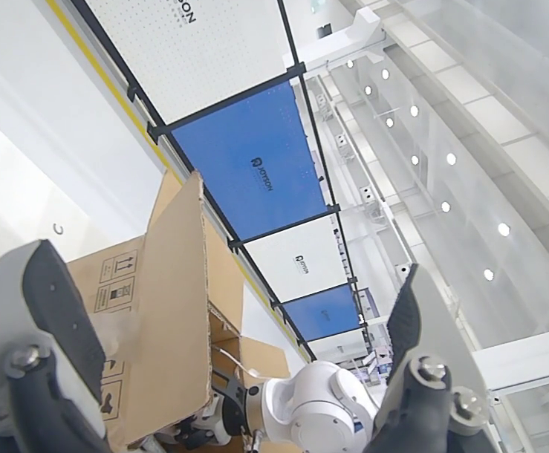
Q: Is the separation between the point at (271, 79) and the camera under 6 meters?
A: Yes.
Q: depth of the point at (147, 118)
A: 2.66 meters.
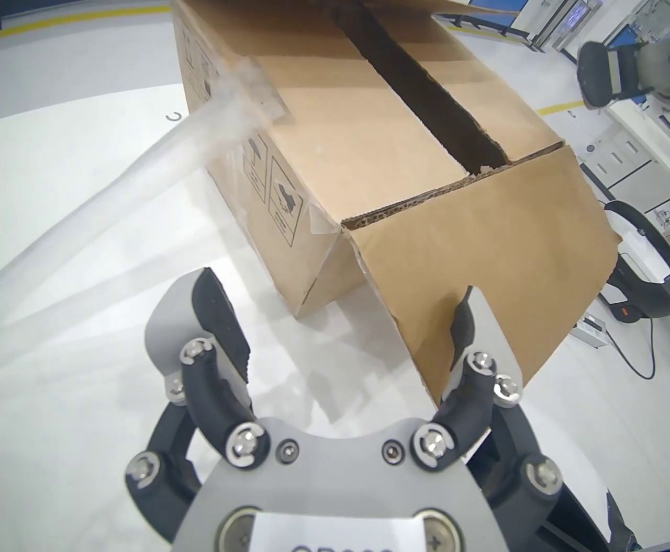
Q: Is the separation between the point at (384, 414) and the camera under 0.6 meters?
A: Yes.
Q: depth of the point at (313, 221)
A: 0.13 meters.
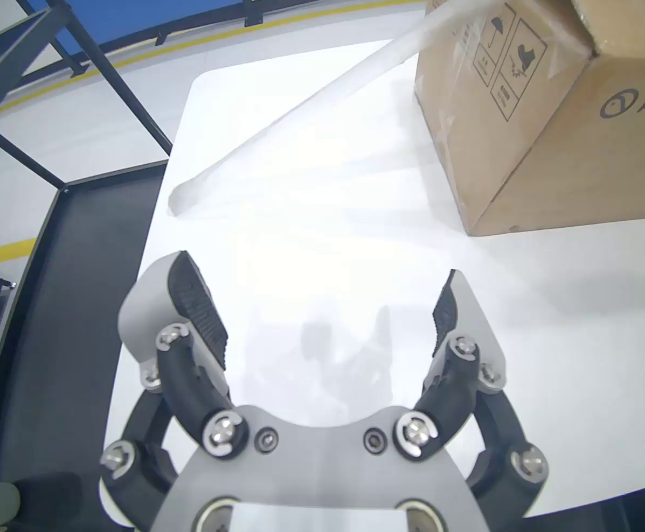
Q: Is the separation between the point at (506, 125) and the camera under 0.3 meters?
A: Yes.
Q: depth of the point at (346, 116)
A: 0.34 meters.
